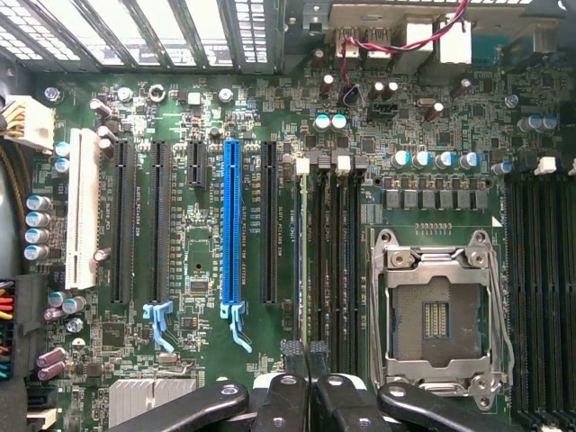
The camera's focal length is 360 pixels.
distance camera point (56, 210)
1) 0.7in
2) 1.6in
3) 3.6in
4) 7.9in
4) 7.9in
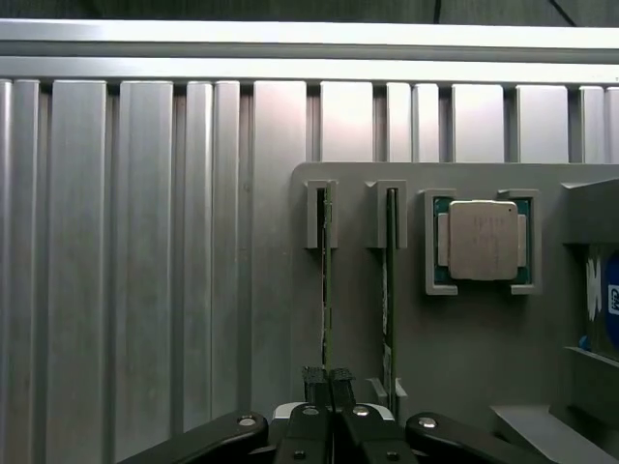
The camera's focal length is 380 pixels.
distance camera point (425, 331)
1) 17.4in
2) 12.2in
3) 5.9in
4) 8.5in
4) 8.5in
